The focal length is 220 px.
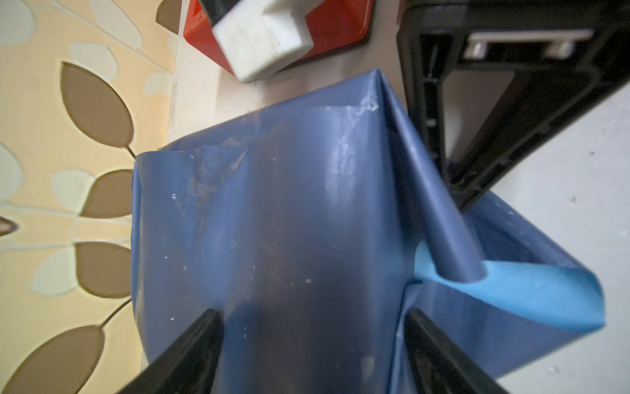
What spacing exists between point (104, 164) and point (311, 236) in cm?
39.8

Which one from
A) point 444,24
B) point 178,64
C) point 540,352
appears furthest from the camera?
point 178,64

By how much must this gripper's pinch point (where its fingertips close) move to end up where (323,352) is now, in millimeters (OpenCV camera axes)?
(3, -3, -24)

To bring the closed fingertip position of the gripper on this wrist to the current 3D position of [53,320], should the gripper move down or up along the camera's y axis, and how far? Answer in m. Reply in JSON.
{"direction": "down", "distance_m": 0.093}

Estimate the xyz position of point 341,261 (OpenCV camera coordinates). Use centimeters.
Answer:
(0.9, 1.9, 6.9)

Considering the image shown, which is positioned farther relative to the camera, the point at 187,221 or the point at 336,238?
the point at 187,221

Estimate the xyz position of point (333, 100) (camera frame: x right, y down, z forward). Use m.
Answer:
(0.007, -0.030, 0.073)

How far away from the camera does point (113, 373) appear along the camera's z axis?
301 mm

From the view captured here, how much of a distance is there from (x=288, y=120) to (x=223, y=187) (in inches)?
1.78

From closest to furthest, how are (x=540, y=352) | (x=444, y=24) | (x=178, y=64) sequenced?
(x=444, y=24) → (x=540, y=352) → (x=178, y=64)

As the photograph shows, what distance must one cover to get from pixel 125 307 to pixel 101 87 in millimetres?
308

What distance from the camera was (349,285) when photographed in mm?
68

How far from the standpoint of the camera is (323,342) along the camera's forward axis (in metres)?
0.07

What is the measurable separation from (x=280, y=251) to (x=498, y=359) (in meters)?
0.11

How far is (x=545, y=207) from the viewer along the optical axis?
95 mm

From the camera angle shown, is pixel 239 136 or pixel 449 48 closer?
pixel 449 48

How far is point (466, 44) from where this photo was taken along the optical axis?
0.06 meters

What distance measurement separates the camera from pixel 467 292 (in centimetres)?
10.6

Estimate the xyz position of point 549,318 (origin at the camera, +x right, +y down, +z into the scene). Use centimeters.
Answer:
(9.7, 4.7, 9.0)

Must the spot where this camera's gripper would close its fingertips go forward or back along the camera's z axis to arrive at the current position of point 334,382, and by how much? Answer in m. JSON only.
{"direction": "back", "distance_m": 0.026}

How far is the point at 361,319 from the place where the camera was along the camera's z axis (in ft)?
0.22

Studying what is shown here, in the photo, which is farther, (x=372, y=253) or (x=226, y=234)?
(x=226, y=234)

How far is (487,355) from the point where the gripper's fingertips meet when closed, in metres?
0.08

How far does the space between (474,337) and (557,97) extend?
0.318 feet

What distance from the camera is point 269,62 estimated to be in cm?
8.4

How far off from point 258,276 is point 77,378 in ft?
1.27

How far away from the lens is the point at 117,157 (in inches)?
13.18
